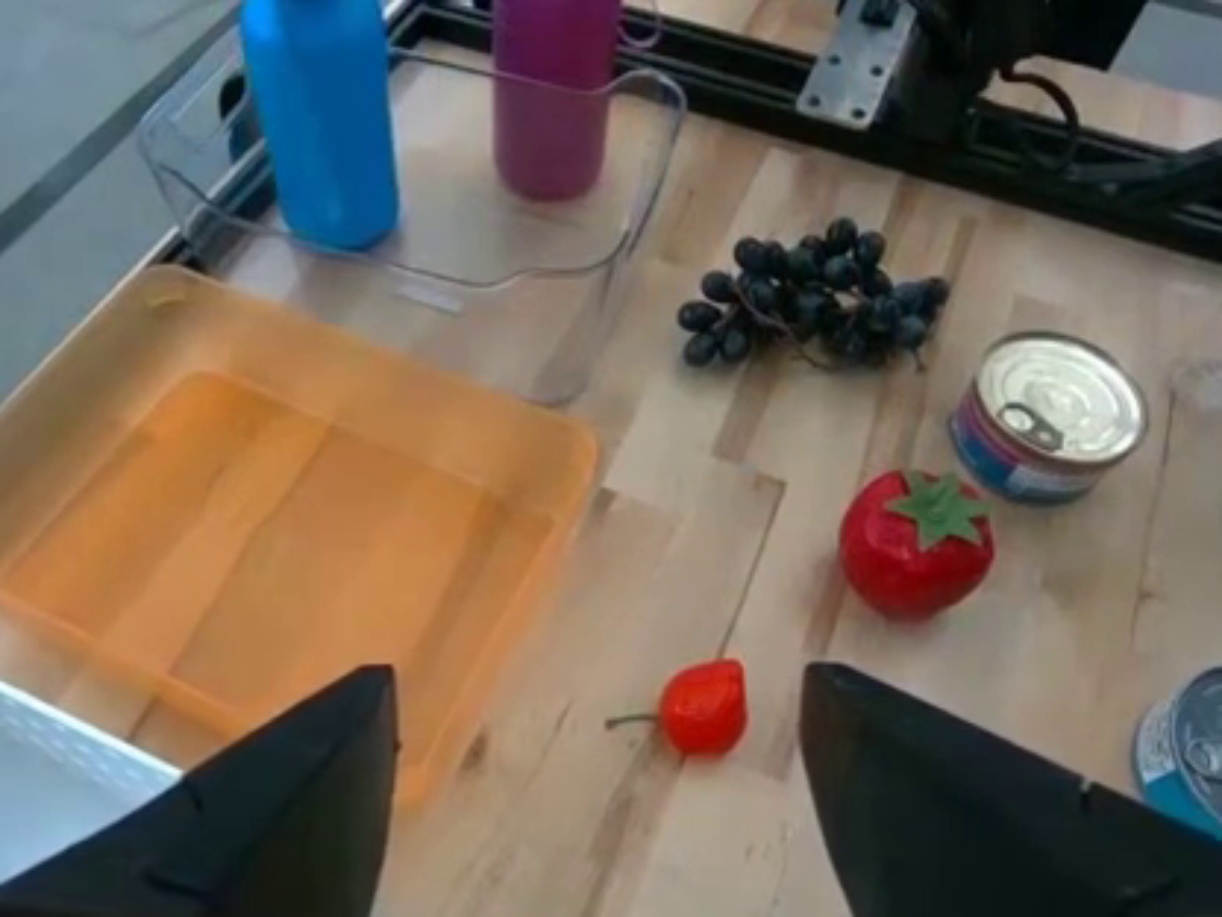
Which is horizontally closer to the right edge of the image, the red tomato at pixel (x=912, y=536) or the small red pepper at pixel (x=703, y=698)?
The red tomato

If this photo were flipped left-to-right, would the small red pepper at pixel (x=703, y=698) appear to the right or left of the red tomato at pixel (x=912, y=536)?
Right

